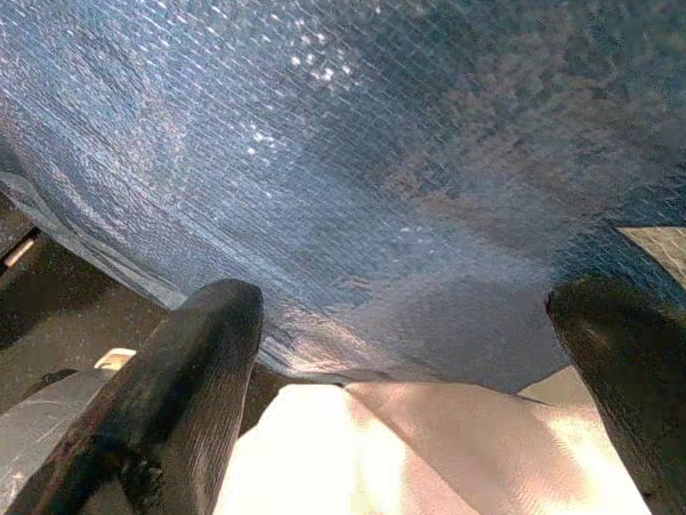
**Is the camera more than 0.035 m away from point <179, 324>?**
Yep

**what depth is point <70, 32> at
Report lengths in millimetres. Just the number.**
93

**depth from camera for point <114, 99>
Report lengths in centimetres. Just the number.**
10.7

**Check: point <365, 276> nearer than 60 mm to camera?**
Nope

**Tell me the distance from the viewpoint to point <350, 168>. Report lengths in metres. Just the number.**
0.089

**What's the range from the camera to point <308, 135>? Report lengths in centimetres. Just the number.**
8.5

